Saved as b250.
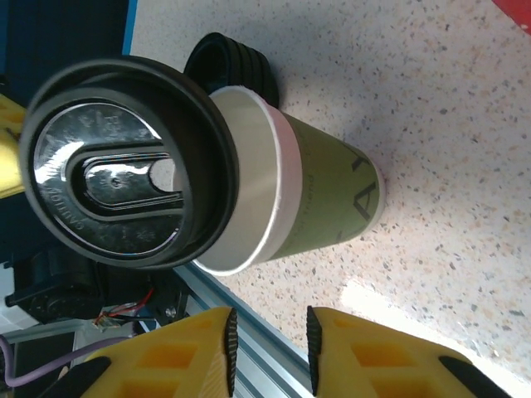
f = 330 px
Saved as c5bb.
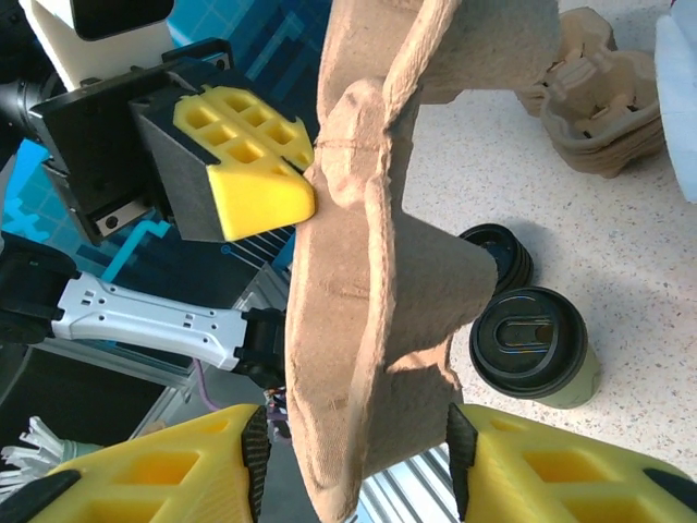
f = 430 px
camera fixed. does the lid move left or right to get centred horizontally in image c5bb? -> left
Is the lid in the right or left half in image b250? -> left
